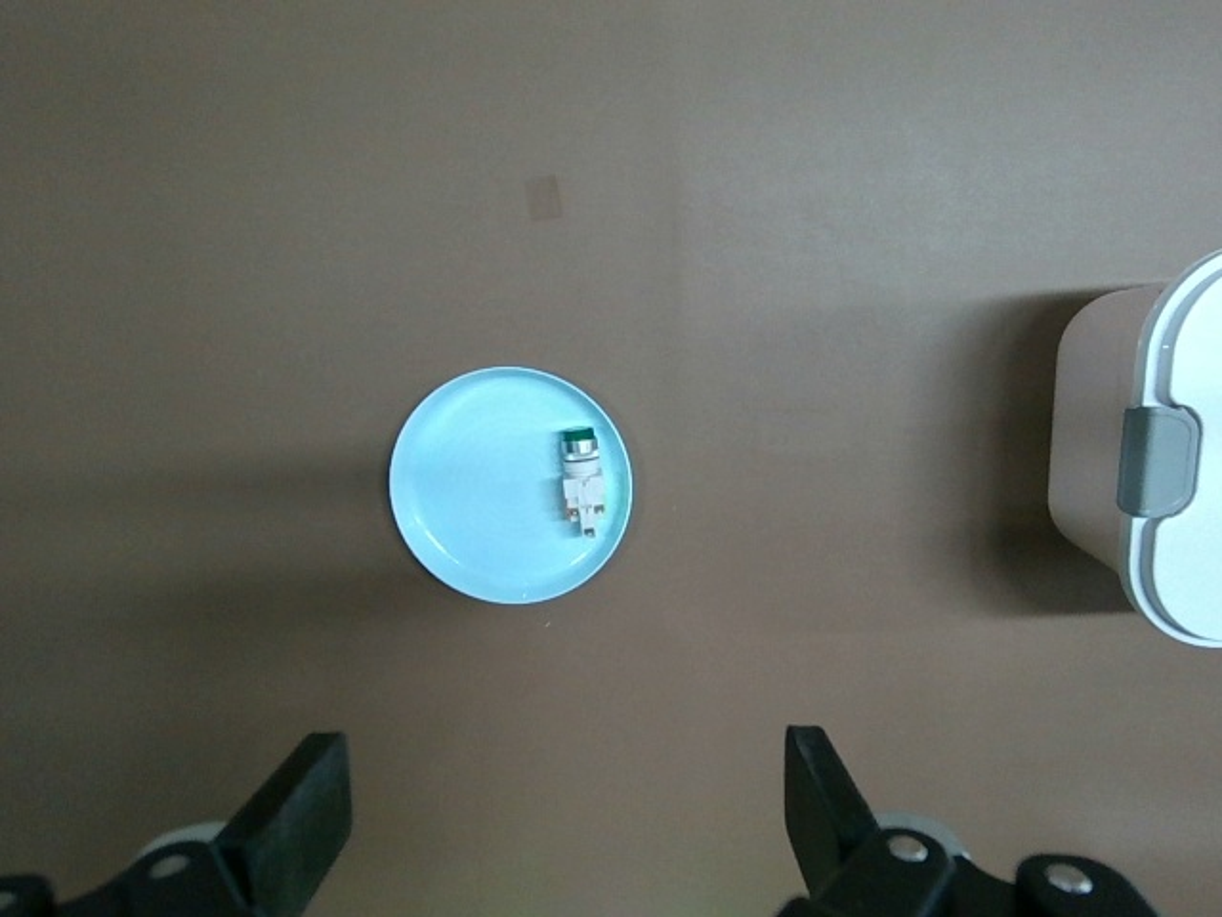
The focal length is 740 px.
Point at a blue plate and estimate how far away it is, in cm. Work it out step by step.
Pixel: (468, 516)
Edge pixels: (388, 486), (632, 486)
Size in the image = 632 - 388 = 244 px
Actual size ≈ 18.9 cm
Distance = focal length × actual size / size in the image = 740 × 18.9 / 244 = 57.3 cm
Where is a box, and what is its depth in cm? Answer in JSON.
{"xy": [1184, 478], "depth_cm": 42.1}
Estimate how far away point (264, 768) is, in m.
0.63
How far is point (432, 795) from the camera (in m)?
0.64
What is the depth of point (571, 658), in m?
0.61
